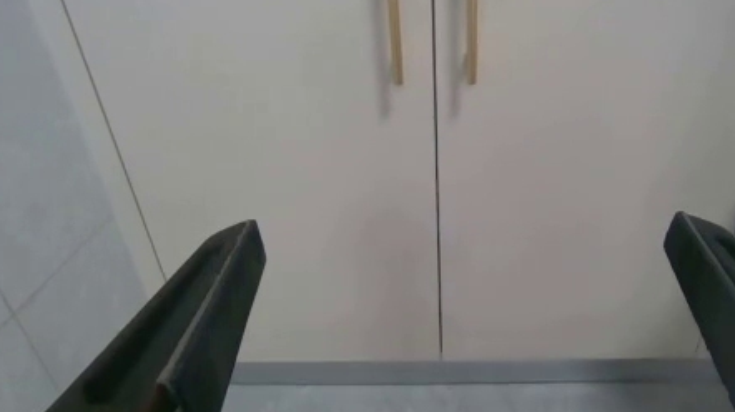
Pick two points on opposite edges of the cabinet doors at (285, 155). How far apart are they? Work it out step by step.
Real size ≈ 39.3 cm
Edges: (121, 159), (434, 152)
Size in pixels = √((434 − 121)² + (159 − 152)²) = 313 px
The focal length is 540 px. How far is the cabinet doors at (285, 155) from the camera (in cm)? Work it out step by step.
Distance from the camera = focal length × real size / size in pixels = 540 × 39.3 / 313 = 67.8 cm
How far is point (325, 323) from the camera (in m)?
0.851
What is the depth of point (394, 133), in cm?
66.7
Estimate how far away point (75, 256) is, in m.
0.637
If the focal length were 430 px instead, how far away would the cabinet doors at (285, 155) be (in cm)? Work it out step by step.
Distance from the camera = focal length × real size / size in pixels = 430 × 39.3 / 313 = 54.0 cm
